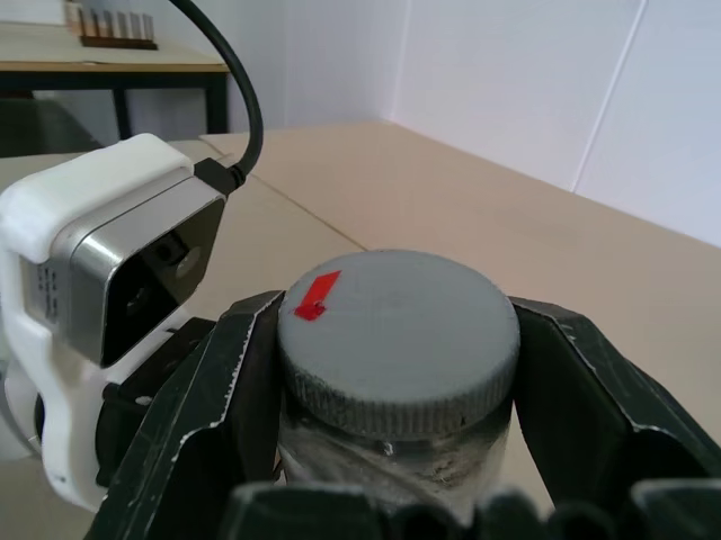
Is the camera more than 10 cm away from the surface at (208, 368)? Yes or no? no
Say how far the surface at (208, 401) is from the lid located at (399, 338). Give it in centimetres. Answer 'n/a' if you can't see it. Estimated: 3.5 cm.
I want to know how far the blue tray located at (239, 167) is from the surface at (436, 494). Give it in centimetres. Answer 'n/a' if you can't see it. n/a
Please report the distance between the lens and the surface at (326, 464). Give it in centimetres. That's 8.1 cm.
